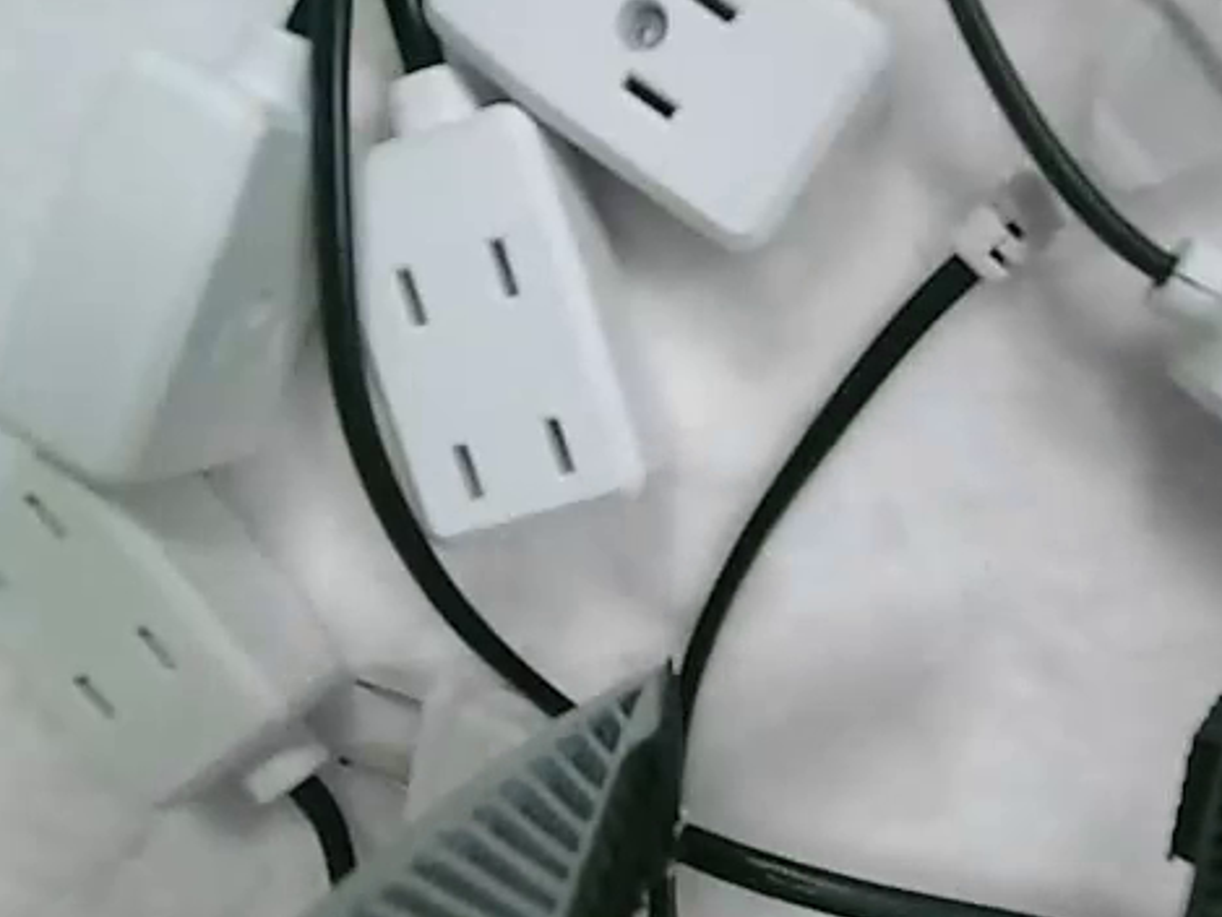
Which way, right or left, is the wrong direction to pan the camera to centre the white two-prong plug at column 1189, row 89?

Left.

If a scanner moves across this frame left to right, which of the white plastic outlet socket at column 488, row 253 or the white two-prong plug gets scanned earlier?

The white plastic outlet socket.

